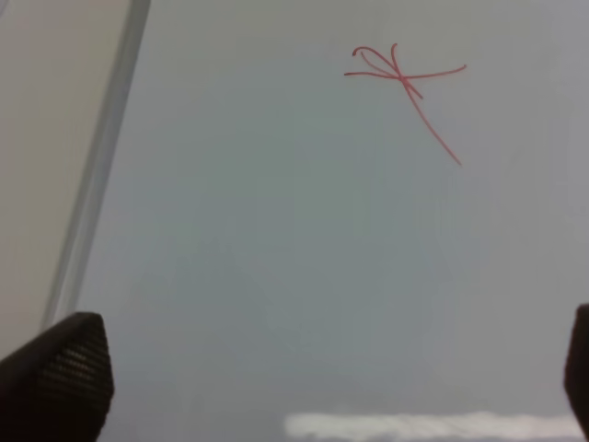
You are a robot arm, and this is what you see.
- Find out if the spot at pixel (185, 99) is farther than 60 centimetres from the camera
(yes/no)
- No.
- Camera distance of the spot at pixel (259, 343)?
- 36.4 centimetres.
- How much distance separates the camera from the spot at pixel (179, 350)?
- 36.5 centimetres.
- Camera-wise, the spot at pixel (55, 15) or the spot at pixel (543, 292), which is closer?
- The spot at pixel (543, 292).
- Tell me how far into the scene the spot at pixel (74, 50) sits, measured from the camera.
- 46.7 centimetres.
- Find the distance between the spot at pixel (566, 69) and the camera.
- 44.7 centimetres.
